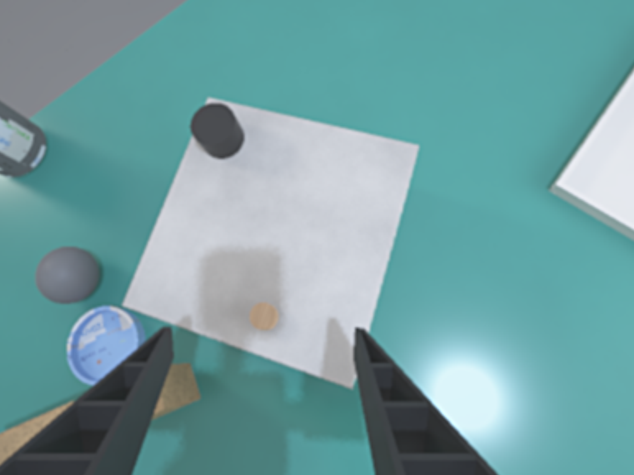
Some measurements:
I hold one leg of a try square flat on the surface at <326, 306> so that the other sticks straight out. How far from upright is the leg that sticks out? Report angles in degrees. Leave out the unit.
0
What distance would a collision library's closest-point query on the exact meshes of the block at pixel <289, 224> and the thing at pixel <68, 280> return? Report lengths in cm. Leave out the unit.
6
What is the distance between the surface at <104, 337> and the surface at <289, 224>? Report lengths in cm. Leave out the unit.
18
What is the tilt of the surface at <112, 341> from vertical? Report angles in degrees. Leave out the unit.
90
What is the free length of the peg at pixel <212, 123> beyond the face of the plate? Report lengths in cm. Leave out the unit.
2
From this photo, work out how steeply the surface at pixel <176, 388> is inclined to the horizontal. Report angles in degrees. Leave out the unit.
90
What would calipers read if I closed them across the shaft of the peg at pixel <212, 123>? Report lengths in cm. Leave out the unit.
3
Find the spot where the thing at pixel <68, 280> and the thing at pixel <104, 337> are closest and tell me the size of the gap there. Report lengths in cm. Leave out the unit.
1
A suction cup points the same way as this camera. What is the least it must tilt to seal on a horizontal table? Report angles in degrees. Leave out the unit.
15
